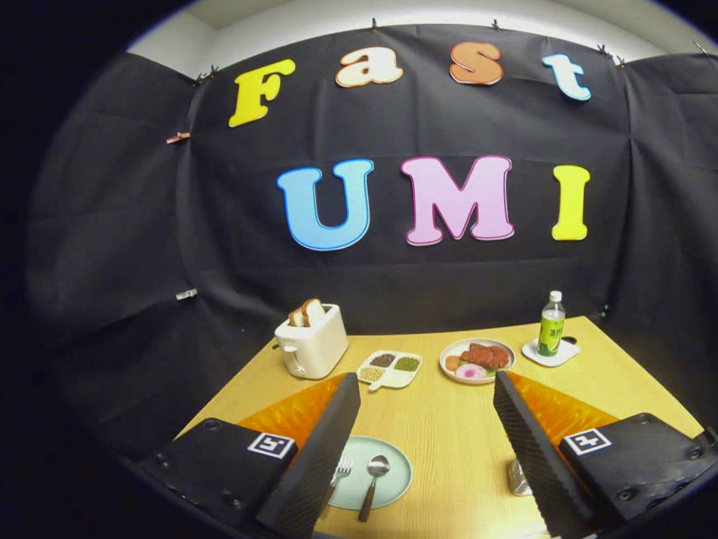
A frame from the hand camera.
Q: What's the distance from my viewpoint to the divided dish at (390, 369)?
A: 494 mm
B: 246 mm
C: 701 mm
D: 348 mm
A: C
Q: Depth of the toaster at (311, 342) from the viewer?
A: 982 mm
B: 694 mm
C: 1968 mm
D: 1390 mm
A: B
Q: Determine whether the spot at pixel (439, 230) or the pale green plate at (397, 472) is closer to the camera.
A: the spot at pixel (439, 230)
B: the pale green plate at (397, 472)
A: B
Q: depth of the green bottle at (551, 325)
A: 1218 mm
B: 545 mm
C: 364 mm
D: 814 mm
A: B
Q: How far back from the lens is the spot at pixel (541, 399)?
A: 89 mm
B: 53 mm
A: A
